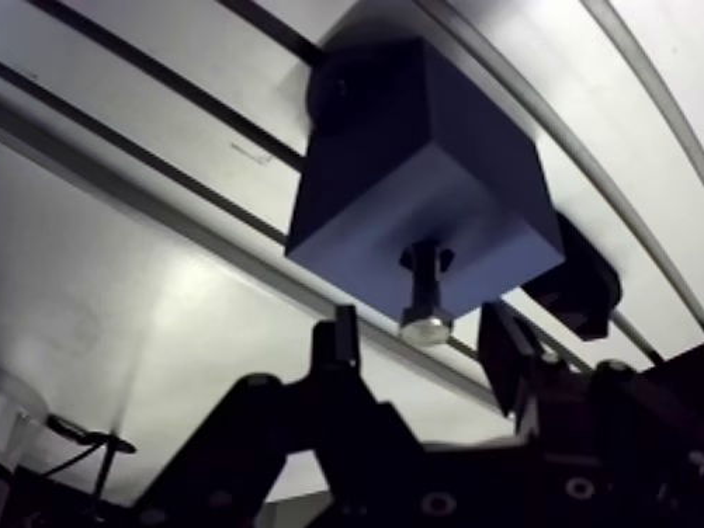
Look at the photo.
Prompt: Find out if the blue block seen at 420,169 is farther than 7 cm from the camera
[A] Yes
[B] No
Response: [A] Yes

Prompt: Depth reading at the point at 673,59?
[A] 4.9 cm
[B] 18.9 cm
[C] 37.1 cm
[D] 9.6 cm
Response: [B] 18.9 cm

Prompt: How far does the point at 25,232 lie from the point of view of this shot?
[A] 55.7 cm
[B] 28.6 cm
Response: [B] 28.6 cm

